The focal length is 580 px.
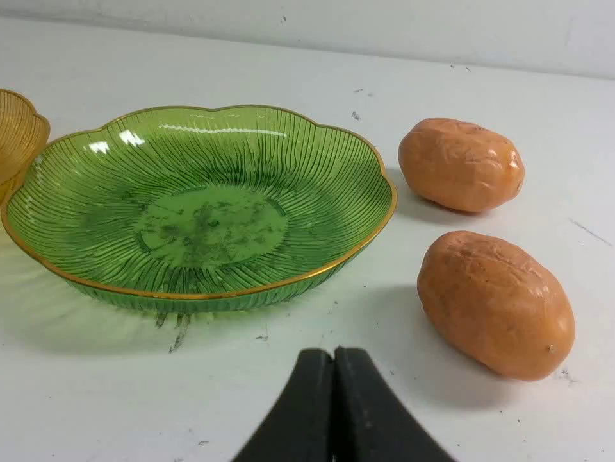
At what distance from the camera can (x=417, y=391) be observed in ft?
0.971

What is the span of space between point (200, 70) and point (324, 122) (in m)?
0.191

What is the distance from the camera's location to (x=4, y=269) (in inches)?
14.47

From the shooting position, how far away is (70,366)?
304 mm

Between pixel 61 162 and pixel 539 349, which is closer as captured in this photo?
pixel 539 349

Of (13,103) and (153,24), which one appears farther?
(153,24)

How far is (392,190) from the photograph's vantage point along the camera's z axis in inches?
15.24

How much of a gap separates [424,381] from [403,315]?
0.164ft

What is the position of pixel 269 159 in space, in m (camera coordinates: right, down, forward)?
(-0.031, -0.057, 0.468)

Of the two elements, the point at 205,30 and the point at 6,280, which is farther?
the point at 205,30

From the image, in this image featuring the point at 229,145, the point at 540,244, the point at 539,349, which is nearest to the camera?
the point at 539,349

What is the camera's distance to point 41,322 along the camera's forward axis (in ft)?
1.082

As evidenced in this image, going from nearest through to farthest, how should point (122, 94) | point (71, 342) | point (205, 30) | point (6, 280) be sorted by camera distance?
point (71, 342) → point (6, 280) → point (122, 94) → point (205, 30)

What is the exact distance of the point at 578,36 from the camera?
0.683 metres

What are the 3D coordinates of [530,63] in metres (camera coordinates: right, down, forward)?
(0.272, -0.204, 0.712)

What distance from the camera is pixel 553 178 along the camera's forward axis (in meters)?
0.489

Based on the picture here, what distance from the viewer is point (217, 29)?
2.496ft

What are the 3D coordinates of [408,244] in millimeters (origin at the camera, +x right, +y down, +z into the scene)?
(70, 9, 404)

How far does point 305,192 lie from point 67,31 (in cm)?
50.4

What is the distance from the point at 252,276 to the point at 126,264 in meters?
0.081

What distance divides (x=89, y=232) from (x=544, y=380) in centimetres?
29.5

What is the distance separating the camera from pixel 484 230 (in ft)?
1.382

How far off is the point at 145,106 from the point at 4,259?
0.255m
